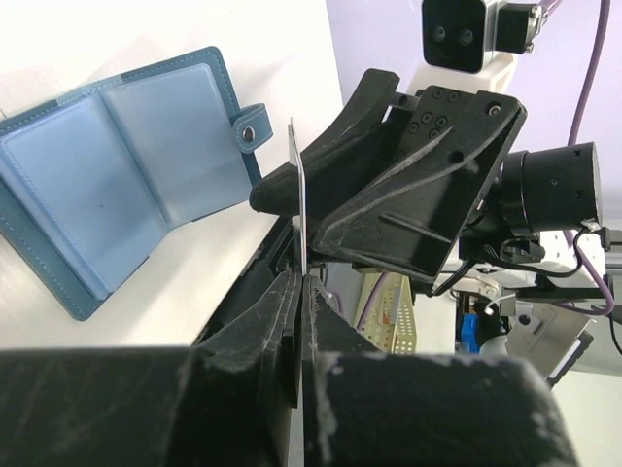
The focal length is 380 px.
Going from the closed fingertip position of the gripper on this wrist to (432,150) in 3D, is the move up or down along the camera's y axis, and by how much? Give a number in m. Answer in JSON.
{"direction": "up", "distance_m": 0.060}

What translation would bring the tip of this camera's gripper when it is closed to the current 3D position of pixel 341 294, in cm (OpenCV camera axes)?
(5.0, 8.1, 50.1)

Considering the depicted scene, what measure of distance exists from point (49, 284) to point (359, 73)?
59.3 cm

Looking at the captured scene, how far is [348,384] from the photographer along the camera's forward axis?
3.2 cm

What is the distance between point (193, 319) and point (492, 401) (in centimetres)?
29.3

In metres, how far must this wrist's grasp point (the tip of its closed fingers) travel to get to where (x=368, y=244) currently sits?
0.048

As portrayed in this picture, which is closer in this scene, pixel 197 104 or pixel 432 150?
pixel 432 150

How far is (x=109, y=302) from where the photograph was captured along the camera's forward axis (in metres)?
0.226

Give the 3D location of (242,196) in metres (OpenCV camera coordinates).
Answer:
(-0.049, -0.028, 0.258)

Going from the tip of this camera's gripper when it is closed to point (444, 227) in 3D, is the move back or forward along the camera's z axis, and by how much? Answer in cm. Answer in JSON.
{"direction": "forward", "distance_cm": 5.0}

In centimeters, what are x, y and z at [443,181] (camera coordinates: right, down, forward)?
(6.7, -2.9, 19.7)

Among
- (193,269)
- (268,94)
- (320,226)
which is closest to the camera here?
(320,226)

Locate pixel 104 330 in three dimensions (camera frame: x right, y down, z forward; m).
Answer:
(-0.125, 0.055, 0.223)

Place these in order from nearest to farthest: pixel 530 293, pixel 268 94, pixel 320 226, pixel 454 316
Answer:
pixel 320 226 < pixel 268 94 < pixel 530 293 < pixel 454 316

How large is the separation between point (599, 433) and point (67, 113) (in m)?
3.002

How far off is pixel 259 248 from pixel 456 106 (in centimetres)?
24.4

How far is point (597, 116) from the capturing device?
2.001ft

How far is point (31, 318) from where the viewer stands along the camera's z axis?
0.184m

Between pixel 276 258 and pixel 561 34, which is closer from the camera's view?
pixel 276 258

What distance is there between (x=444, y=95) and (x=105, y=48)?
19.8cm

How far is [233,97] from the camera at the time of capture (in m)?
0.233

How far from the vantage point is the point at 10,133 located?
17.0 centimetres

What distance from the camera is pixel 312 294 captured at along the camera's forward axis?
0.115 metres

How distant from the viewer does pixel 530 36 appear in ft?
0.667

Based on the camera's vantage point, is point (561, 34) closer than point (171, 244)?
No

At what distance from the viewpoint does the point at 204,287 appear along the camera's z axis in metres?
0.309

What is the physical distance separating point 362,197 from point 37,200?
15.5 centimetres
